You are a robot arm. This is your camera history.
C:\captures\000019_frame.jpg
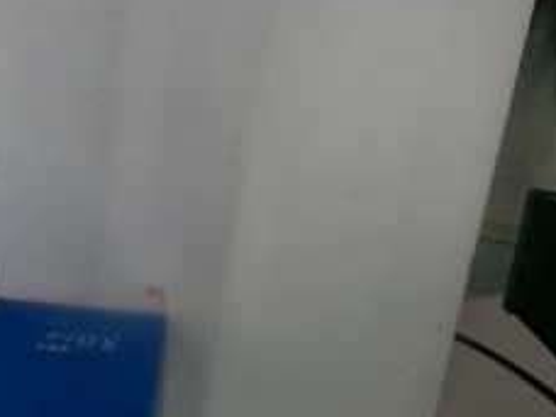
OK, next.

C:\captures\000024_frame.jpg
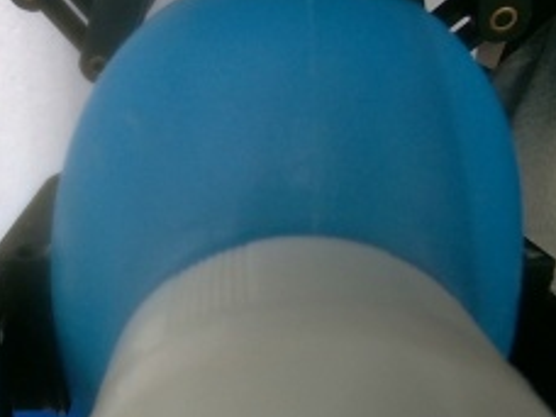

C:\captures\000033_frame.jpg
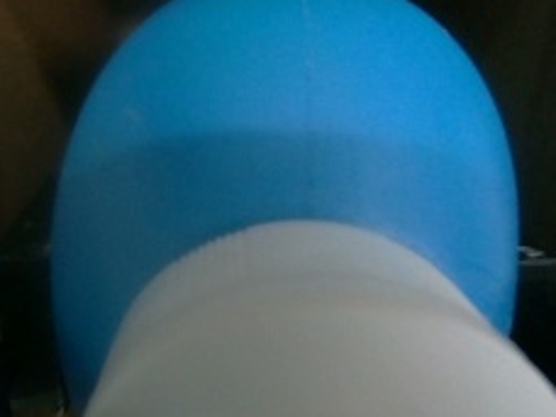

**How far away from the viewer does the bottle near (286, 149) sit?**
About 8.1 centimetres.

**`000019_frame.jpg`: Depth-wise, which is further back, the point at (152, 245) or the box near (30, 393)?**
That's the point at (152, 245).

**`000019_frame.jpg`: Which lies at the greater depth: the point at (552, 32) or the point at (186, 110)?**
The point at (552, 32) sits farther back.

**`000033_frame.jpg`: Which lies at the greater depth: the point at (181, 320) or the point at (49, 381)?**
The point at (49, 381), by depth.

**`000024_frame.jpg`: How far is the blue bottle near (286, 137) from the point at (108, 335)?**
approx 4.2 centimetres

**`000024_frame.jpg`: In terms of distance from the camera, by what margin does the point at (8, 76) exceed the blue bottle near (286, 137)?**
Estimated 15.4 centimetres.

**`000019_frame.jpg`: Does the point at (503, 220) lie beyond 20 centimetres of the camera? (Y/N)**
Y

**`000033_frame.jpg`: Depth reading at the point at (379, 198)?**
8.4 centimetres.

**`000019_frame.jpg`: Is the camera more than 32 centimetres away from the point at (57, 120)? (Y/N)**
N

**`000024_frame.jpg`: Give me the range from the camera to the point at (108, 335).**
The point at (108, 335) sits about 8.2 centimetres away.

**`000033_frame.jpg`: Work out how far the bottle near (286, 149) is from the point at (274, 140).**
roughly 0.2 centimetres

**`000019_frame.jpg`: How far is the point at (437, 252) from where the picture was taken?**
Roughly 25.9 centimetres from the viewpoint.

